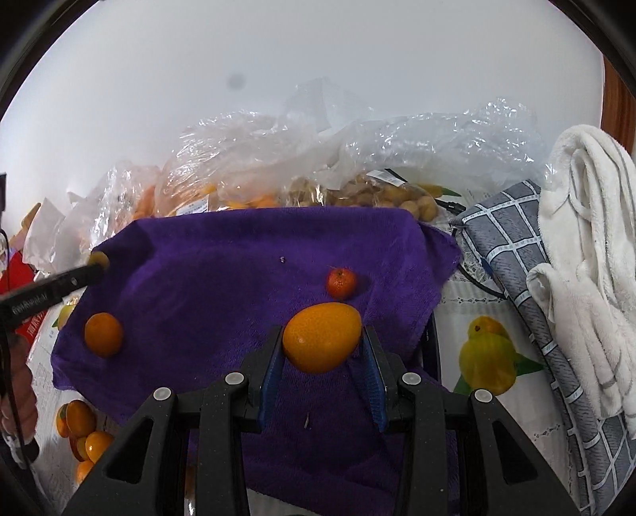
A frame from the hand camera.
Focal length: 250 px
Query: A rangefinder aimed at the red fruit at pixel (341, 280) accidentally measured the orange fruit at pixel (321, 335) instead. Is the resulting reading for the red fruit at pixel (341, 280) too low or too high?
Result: Too low.
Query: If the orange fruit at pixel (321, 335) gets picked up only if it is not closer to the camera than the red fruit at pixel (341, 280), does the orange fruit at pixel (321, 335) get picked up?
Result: No.
